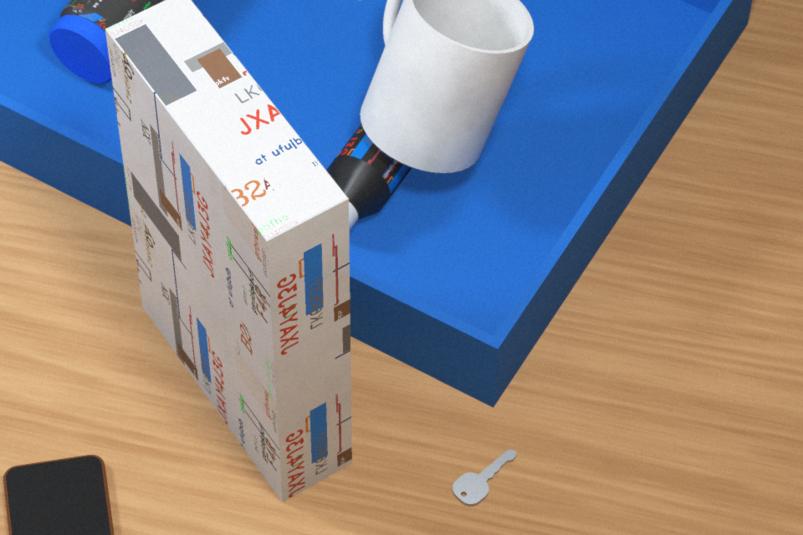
Q1. Camera distance of the box seen at [237, 243] in m?
A1. about 1.51 m

Q2. Depth of the jar seen at [89, 35] from the viewer in m?
A2. about 1.85 m

Q3. 2 m — is the key seen at [478, 482] closer than that to the camera? (Y/N)
A3. Y

Q4. What depth does the camera see the spot at pixel [342, 77] at in m?
A4. about 1.91 m

Q5. How long would a straight line from the box seen at [237, 243] to the jar seen at [89, 35] be in m?
A5. about 0.40 m

Q6. How far apart, point to point, are the spot at pixel [212, 183] and the key seen at [478, 482] in m?
A6. about 0.33 m

Q7. Give me the range from the camera to the spot at pixel [330, 489]. I need it in m.
A7. about 1.71 m

